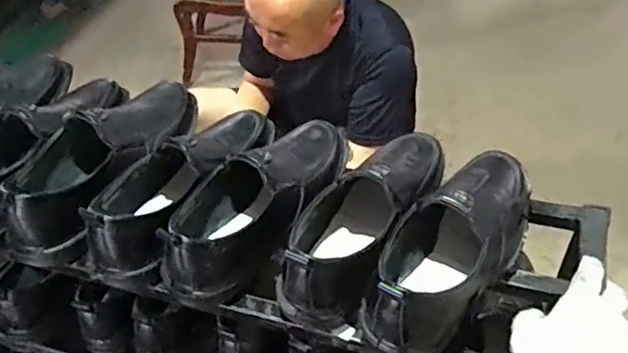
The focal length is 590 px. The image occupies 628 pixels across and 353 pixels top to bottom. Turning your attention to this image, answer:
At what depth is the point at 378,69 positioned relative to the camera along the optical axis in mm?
1245

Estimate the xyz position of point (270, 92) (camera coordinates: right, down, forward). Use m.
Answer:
(-0.114, -0.221, 1.543)

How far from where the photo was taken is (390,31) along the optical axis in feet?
4.03

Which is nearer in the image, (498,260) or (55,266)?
(498,260)

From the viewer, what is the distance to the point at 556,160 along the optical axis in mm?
2117

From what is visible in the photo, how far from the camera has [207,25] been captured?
271.2cm

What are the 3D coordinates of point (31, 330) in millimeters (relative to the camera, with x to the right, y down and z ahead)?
(-392, 214, 814)

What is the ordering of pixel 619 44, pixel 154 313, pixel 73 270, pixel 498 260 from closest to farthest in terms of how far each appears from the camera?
pixel 498 260 < pixel 73 270 < pixel 154 313 < pixel 619 44

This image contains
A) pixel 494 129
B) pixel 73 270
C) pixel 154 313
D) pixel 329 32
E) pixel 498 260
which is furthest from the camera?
pixel 494 129

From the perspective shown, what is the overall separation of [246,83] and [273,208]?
102.4 centimetres

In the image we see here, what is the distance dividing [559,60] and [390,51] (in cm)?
151.9

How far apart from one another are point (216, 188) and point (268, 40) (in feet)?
1.98

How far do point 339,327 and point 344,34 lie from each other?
88.3 centimetres

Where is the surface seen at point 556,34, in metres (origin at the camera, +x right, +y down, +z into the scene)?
(1.087, -0.637, 2.632)

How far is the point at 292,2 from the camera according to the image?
1059mm

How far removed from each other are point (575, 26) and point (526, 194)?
237.1 cm

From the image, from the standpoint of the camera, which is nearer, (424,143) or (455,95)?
(424,143)

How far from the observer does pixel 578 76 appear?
235.2 cm

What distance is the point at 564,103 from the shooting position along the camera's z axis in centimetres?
224.6

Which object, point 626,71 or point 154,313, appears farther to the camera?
point 626,71

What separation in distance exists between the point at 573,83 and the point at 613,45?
0.37m

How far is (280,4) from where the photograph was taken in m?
1.07

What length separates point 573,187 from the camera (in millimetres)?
2068
